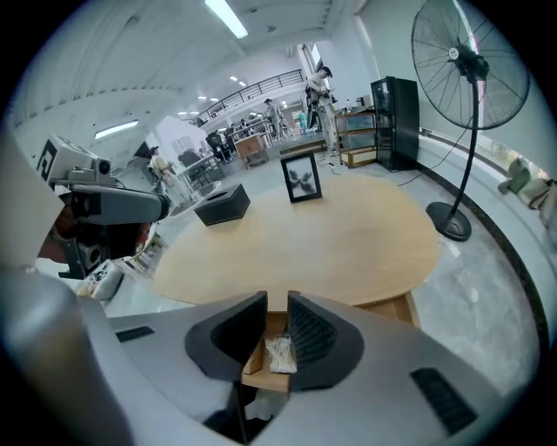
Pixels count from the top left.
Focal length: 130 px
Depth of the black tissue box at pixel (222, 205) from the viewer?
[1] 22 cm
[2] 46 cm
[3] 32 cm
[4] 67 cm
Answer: 2
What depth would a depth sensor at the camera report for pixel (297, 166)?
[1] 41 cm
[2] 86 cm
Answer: 1
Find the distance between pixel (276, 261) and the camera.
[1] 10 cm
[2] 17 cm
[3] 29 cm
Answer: 3
